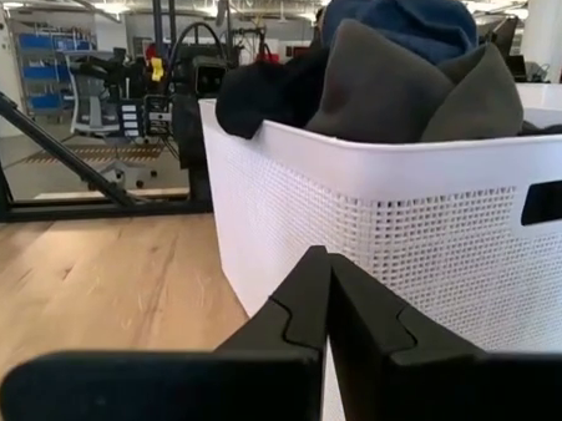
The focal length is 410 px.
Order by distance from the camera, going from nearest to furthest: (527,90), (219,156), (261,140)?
(261,140), (219,156), (527,90)

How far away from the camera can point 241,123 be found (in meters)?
0.269

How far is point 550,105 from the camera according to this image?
302.6cm

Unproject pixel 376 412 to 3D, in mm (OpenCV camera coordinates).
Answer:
(15, 32, 64)

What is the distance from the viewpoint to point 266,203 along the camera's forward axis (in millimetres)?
296

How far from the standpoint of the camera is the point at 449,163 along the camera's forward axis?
0.183 m

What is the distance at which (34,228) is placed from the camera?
689 millimetres

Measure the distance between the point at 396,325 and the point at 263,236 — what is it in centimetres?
25.3

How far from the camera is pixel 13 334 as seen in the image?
1.328ft

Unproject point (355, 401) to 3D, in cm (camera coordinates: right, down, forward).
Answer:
(1.4, 3.6, 7.6)

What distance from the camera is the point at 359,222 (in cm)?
18.8

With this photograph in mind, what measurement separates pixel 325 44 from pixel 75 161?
0.581 meters

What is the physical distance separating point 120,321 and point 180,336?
7.5 cm

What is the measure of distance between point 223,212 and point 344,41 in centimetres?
26.7

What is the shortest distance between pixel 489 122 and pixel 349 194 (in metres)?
0.078

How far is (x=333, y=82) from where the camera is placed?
21.5 centimetres

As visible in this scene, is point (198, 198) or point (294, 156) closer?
point (294, 156)

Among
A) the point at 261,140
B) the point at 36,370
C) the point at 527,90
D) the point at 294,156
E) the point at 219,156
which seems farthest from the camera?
the point at 527,90

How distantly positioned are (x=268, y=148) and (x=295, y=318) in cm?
20.7

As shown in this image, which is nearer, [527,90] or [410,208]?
[410,208]

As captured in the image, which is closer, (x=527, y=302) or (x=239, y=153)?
(x=527, y=302)

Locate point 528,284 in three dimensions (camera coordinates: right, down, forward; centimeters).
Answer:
(15.0, 4.5, 24.2)

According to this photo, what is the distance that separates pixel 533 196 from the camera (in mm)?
215
